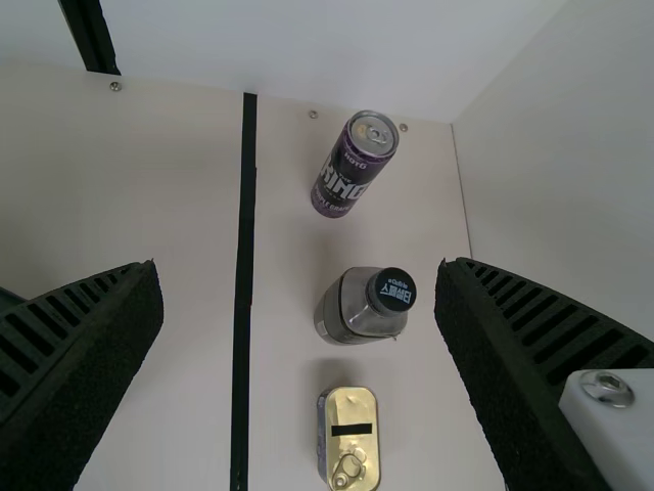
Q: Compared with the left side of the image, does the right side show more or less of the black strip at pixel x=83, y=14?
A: Less.
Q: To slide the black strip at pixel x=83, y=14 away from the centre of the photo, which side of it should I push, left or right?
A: Right.
